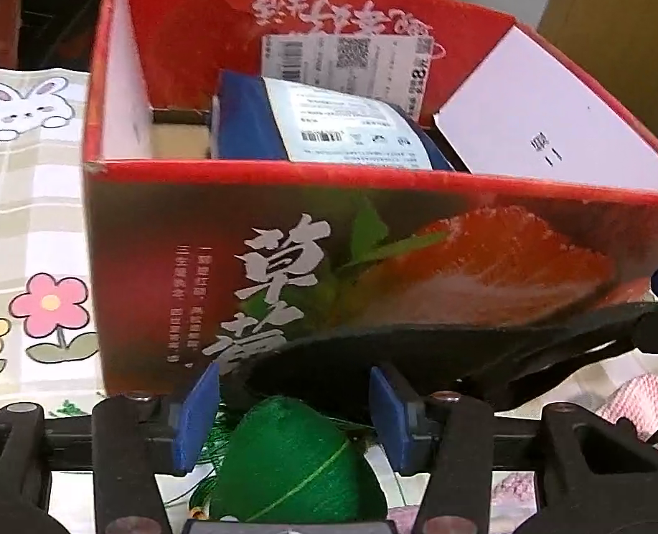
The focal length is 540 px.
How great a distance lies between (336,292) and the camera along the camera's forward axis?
0.628 feet

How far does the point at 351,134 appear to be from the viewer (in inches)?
11.86

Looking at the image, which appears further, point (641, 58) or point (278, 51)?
point (641, 58)

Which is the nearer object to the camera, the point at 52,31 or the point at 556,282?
the point at 556,282

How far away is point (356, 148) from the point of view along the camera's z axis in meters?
0.30

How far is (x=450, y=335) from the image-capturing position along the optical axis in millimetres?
168

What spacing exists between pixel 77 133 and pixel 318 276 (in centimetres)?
25.0

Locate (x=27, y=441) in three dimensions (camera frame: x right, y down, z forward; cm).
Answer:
(-5.1, 3.0, 7.7)

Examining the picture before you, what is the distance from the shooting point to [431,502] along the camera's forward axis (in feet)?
0.23

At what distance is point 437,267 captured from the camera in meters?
0.20

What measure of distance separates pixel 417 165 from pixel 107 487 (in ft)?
0.88

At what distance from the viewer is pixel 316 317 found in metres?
0.20

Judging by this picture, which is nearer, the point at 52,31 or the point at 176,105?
the point at 176,105

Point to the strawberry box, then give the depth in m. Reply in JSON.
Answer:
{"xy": [373, 249], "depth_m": 0.178}

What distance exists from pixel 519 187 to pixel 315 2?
22.3 centimetres

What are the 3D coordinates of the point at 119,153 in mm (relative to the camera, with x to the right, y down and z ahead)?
(-69, -38, 166)

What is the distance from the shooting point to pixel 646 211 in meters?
0.22

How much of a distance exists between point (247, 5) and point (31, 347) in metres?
0.24
